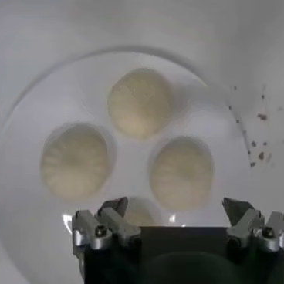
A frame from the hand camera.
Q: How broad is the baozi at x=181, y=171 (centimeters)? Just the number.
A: 8.4
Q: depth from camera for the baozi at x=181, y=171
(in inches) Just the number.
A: 12.9
